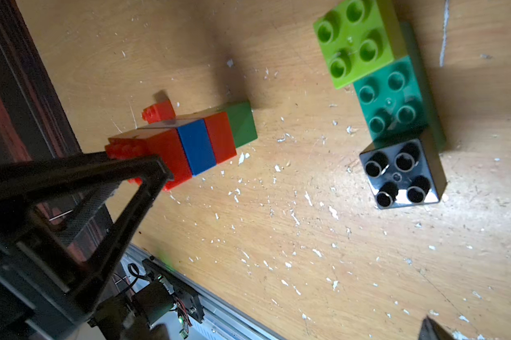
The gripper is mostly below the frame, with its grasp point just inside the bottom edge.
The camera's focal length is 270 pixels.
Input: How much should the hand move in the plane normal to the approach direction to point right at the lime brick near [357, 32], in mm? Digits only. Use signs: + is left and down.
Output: -29, -88
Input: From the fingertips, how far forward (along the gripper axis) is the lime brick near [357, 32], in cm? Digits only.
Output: 7.1
